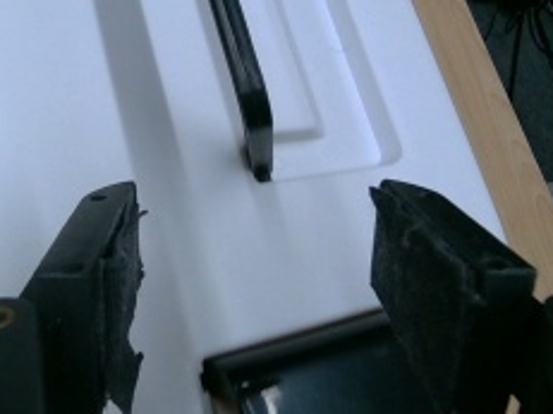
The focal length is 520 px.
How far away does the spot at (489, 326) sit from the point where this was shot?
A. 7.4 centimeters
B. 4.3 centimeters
A

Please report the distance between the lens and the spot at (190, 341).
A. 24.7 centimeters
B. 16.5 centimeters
B

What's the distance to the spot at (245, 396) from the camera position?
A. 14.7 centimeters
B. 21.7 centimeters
A

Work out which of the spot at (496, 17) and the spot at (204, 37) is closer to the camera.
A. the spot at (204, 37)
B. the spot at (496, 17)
A

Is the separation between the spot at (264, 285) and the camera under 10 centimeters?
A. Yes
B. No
B

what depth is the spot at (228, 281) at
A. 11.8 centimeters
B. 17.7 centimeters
B

